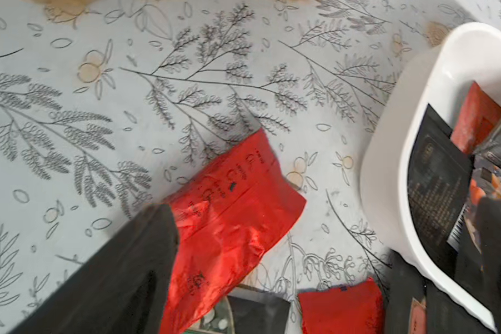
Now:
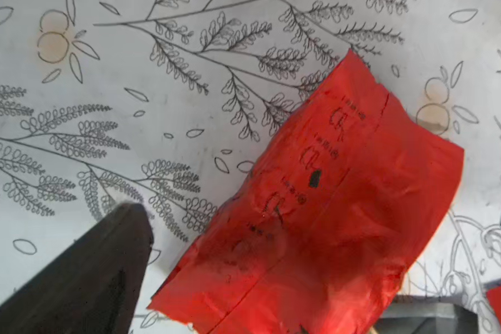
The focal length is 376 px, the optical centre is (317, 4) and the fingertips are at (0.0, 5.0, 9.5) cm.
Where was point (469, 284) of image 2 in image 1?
[289, 288]
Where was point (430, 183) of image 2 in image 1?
[284, 213]
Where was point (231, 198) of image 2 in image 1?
[167, 197]
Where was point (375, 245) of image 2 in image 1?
[249, 234]
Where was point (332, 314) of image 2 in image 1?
[219, 265]
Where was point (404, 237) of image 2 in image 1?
[265, 235]
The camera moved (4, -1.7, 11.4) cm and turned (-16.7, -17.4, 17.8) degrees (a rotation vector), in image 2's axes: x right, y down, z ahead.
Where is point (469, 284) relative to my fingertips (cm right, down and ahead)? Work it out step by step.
In image 1: (289, 288)
Lens distortion: small
With the camera's turn undone = (289, 288) rotated by (16.7, 17.4, -17.8) degrees = (464, 133)
Disparity in y = 133 − 284 = -151 px
Pixels from centre = 133 − 4 = 129 px
Depth = (focal length × move down − pixels from centre × move ahead) / disparity = (376 × (-1.7) − 129 × 11.4) / (-151) = (-639.2 − 1470.6) / (-151) = -2109.8 / (-151) = 14.0 cm
Right of the camera ≈ 5.6 cm
Down from the camera ≈ 9.8 cm
Offset = (right, down, depth) − fingertips = (5.6, 9.8, 14.0) − (0.0, 5.0, 9.5) = (5.6, 4.8, 4.5) cm
Between the fingers? no
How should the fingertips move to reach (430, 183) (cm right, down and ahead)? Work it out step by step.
In image 1: (284, 213)
Lens distortion: small, but non-square pixels can throw off triangulation
Depth by eye ≈ 12.1 cm
Right of the camera ≈ 3.6 cm
Down from the camera ≈ 5.4 cm
Offset = (right, down, depth) − fingertips = (3.6, 5.4, 12.1) − (0.0, 5.0, 9.5) = (3.6, 0.4, 2.6) cm
Between the fingers? no
